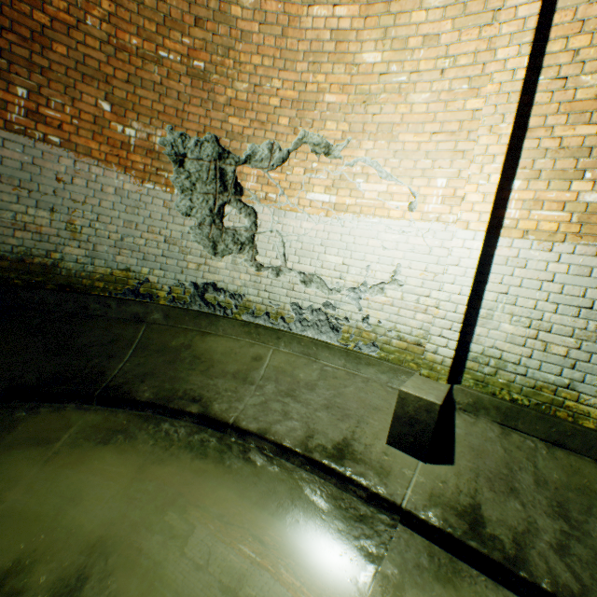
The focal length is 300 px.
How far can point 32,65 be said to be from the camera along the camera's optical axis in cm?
314

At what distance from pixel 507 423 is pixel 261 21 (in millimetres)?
4855

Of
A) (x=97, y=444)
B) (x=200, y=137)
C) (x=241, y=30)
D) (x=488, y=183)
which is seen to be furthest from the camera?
(x=200, y=137)

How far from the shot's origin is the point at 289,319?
4.01 metres

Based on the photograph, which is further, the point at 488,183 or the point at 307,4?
the point at 307,4

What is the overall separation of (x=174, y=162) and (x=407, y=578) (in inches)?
180

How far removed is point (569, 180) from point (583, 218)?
0.37 meters

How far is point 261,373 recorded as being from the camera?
3.50 m

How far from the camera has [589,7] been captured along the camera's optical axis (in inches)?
91.9

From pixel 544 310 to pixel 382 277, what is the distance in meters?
1.55

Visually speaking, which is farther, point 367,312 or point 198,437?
point 367,312

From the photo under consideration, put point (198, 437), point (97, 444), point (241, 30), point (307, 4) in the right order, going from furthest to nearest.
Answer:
point (241, 30), point (307, 4), point (198, 437), point (97, 444)

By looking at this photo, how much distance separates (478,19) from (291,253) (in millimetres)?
2859

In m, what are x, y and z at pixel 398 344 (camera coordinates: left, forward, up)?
(-1.17, 3.48, -0.54)

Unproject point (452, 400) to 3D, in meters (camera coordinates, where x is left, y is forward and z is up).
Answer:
(-1.60, 3.10, -1.06)

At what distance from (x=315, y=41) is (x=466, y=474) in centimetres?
448

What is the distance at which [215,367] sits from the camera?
3508mm

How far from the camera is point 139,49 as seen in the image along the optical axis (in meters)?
3.39

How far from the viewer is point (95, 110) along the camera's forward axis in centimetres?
348

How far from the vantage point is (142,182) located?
382 centimetres

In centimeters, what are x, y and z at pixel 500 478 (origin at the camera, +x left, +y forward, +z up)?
(-163, 241, -145)

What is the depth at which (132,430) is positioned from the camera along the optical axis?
243cm

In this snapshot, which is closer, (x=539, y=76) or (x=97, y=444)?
(x=97, y=444)
